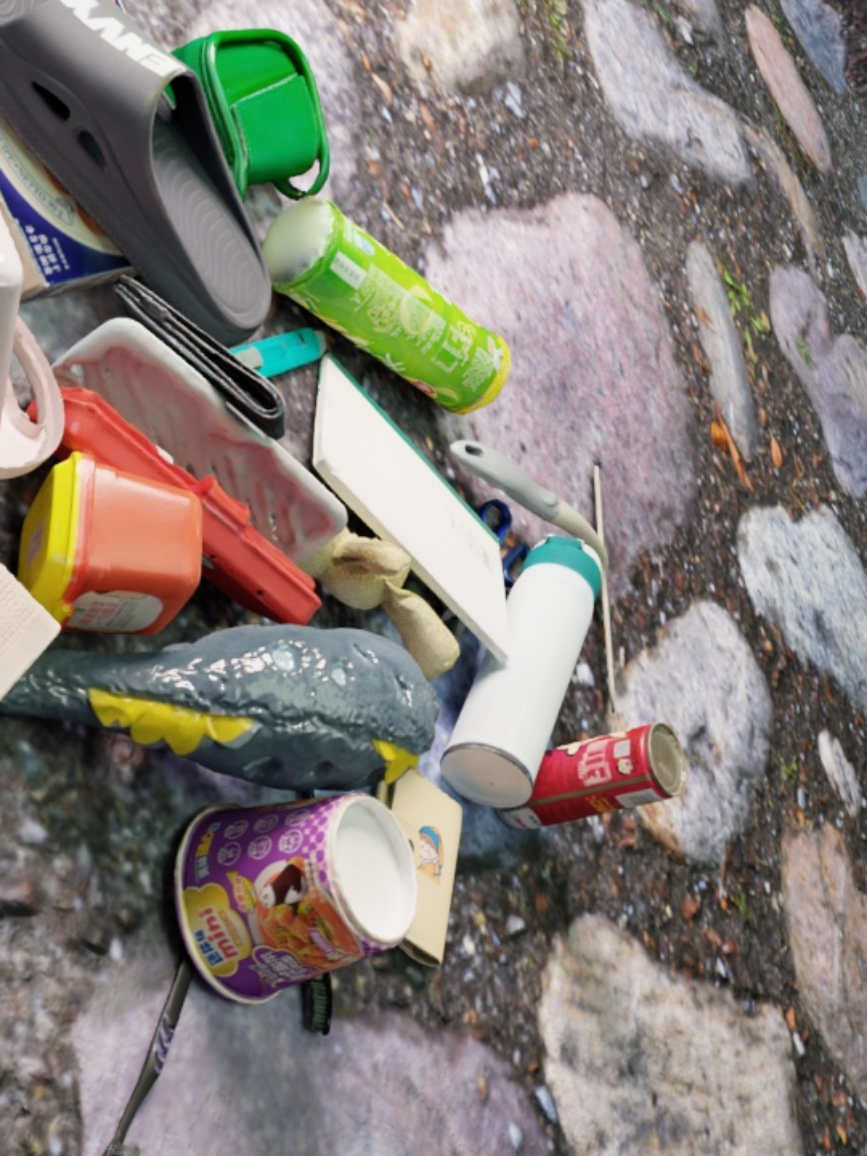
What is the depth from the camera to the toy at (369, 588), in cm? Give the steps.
Edges: (324, 543), (459, 657)
Actual size parallel to the image plane ≈ 11.5 cm
Size in the image = √((459 − 324)² + (657 − 543)²) = 177 px
Focal length ≈ 1470 px
Distance from the camera = focal length × actual size / size in the image = 1470 × 11.5 / 177 = 95.5 cm
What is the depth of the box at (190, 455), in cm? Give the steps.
Edges: (54, 362), (319, 605)
Actual size parallel to the image plane ≈ 20.6 cm
Size in the image = √((319 − 54)² + (605 − 362)²) = 360 px
Distance from the camera = focal length × actual size / size in the image = 1470 × 20.6 / 360 = 84.1 cm
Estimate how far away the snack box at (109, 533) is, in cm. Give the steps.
Edges: (19, 545), (202, 545)
Actual size parallel to the image plane ≈ 9.3 cm
Size in the image = 202 − 19 = 183 px
Distance from the camera = focal length × actual size / size in the image = 1470 × 9.3 / 183 = 74.7 cm
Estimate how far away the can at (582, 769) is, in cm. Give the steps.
Edges: (501, 812), (686, 768)
Actual size parallel to the image plane ≈ 13.6 cm
Size in the image = √((686 − 501)² + (812 − 768)²) = 190 px
Distance from the camera = focal length × actual size / size in the image = 1470 × 13.6 / 190 = 105.2 cm
